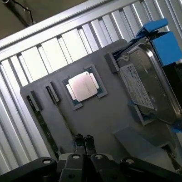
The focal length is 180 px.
**Question:** Measure the straight-line distance from the gray tray located at 106,117 to the ram located at 43,126.
**Answer:** ~11.0 centimeters.

**Question:** In this image, which is closer: pixel 177,91 or the ram located at 43,126?
**Answer:** Pixel 177,91.

**Question:** Seen from the camera, which is farther off, the gray tray located at 106,117 or pixel 49,1?
**Answer:** Pixel 49,1.

**Question:** From the camera, how far is pixel 145,10?
**Answer:** ~33.0 centimeters.

